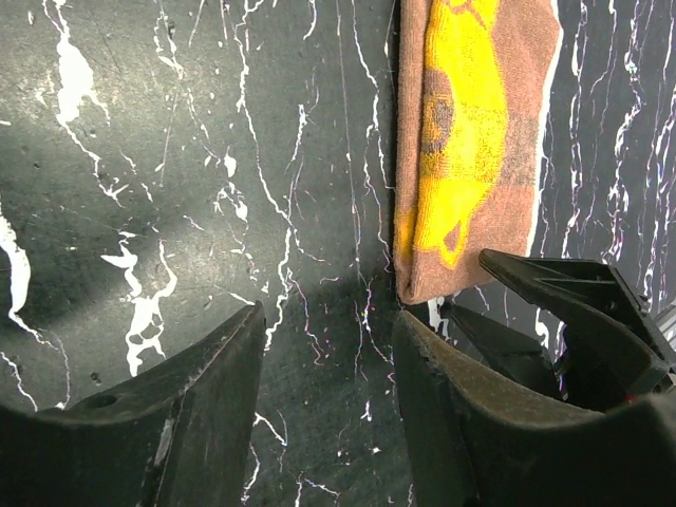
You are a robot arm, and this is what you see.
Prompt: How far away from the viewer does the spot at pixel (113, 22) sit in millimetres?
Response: 169

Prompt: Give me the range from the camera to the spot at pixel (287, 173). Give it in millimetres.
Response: 228

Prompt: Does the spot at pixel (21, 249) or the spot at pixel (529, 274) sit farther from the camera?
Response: spot at pixel (529, 274)

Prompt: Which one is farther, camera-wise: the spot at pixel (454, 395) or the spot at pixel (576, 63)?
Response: spot at pixel (576, 63)

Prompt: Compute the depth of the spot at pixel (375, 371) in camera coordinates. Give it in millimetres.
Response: 297

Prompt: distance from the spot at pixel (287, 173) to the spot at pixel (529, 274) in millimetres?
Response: 165

